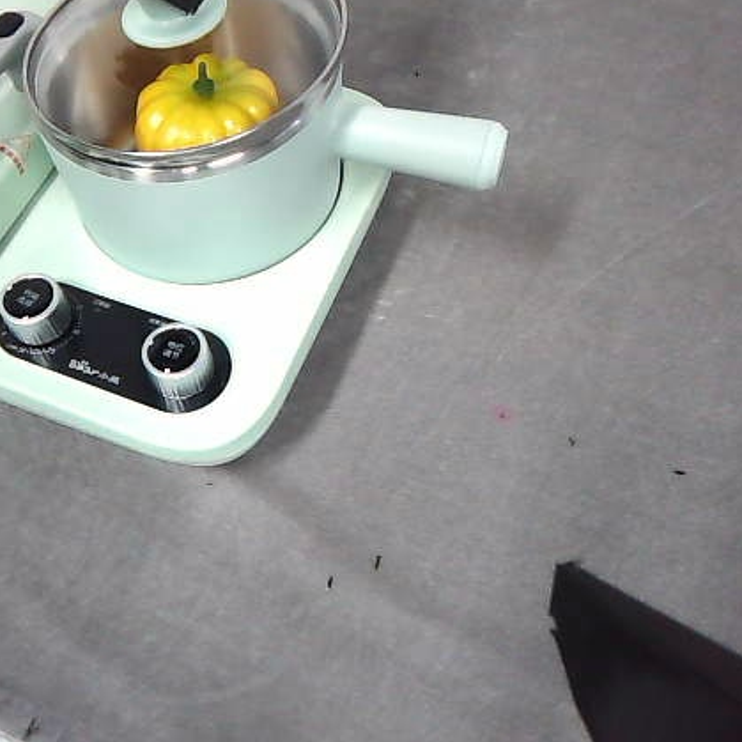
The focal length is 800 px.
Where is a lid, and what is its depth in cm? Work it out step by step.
Position in the image: (282, 23)
Edges: (25, 79), (337, 79)
Span in the image = 337 − 25 = 312 px
Real span ≈ 15.4 cm
Distance = focal length × real span / span in the image = 800 × 15.4 / 312 = 39.5 cm
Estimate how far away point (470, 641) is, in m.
0.38
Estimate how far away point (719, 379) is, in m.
0.43
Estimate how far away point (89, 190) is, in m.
0.40
